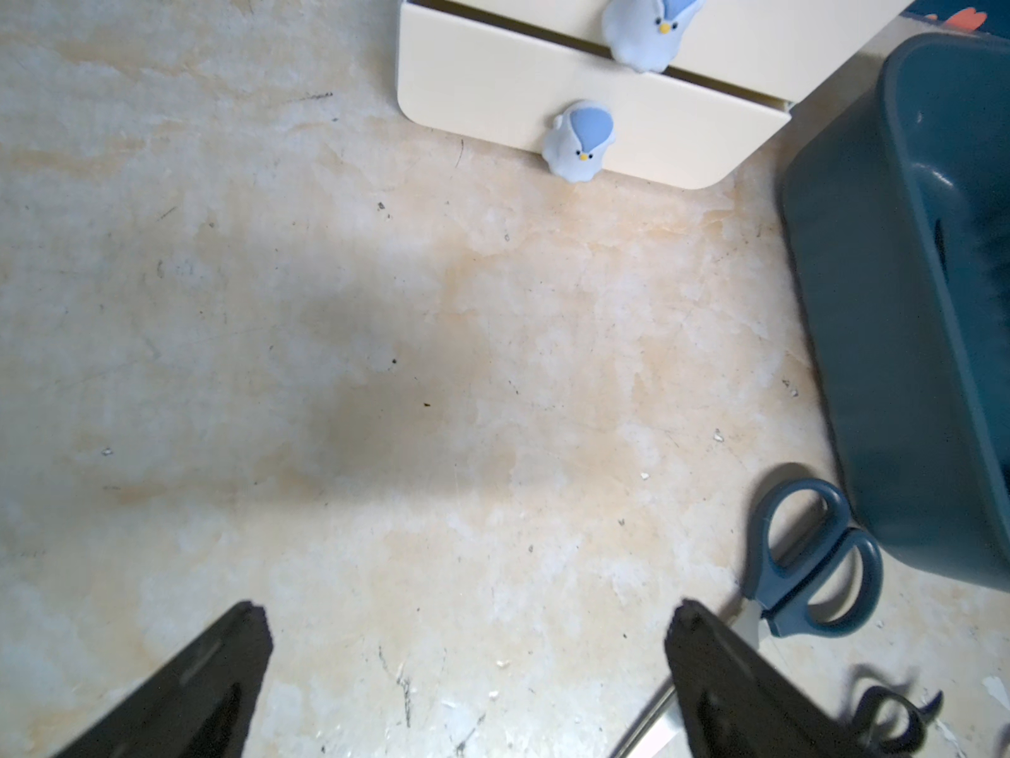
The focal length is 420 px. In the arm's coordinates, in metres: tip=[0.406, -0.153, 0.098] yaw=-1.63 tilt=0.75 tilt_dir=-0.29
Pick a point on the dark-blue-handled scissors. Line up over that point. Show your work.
Dark-blue-handled scissors: at (779, 588)
Spot straight below the gripper: (435, 567)
Gap right in the picture ≈ 0.154 m
Gap up in the picture ≈ -0.012 m
Picture right, in the arm's axes = (cos(yaw), sin(yaw)) = (cos(-1.63), sin(-1.63)) = (-0.059, -0.998)
Picture up, in the arm's axes = (-sin(yaw), cos(yaw)) = (0.998, -0.059)
Move = gap right × picture right + gap up × picture up = 0.154 × (-0.059, -0.998) + (-0.012) × (0.998, -0.059) = (-0.021, -0.153) m
Target = tip + move = (0.406, -0.153) + (-0.021, -0.153) = (0.385, -0.306) m
Length of the move = √((-0.021)² + (-0.153)²) = 0.154 m
Already lined up (within 0.02 m)? 0.154 ≥ 0.02, so no
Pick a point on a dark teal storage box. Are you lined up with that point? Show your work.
Dark teal storage box: at (943, 193)
Spot straight below the gripper: (435, 567)
Gap right in the picture ≈ 0.312 m
Gap up in the picture ≈ 0.196 m
Picture right, in the arm's axes = (cos(yaw), sin(yaw)) = (cos(-1.63), sin(-1.63)) = (-0.059, -0.998)
Picture up, in the arm's axes = (-sin(yaw), cos(yaw)) = (0.998, -0.059)
Move = gap right × picture right + gap up × picture up = 0.312 × (-0.059, -0.998) + 0.196 × (0.998, -0.059) = (0.177, -0.323) m
Target = tip + move = (0.406, -0.153) + (0.177, -0.323) = (0.583, -0.476) m
Length of the move = √(0.177² + (-0.323)²) = 0.368 m
Lined up (within 0.02 m)? 0.368 ≥ 0.02, so no
